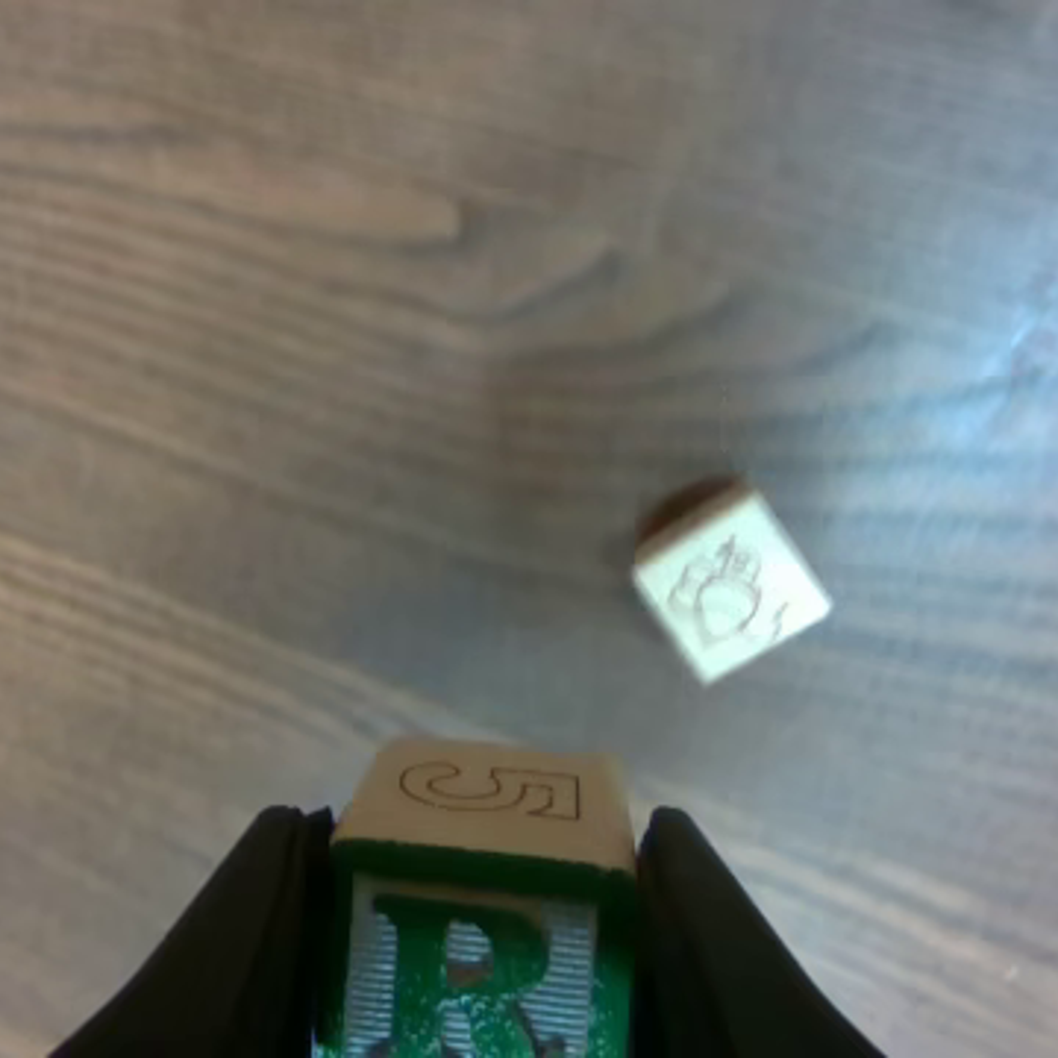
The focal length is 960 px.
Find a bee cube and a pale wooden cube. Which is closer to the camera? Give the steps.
Bee cube: at (483, 850), depth ≈ 8.7 cm
Pale wooden cube: at (730, 589), depth ≈ 19.8 cm
Comparison: 8.7 < 19.8
Closer: bee cube
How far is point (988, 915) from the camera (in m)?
0.226
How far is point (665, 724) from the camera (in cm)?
23.7
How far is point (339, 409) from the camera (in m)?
0.245
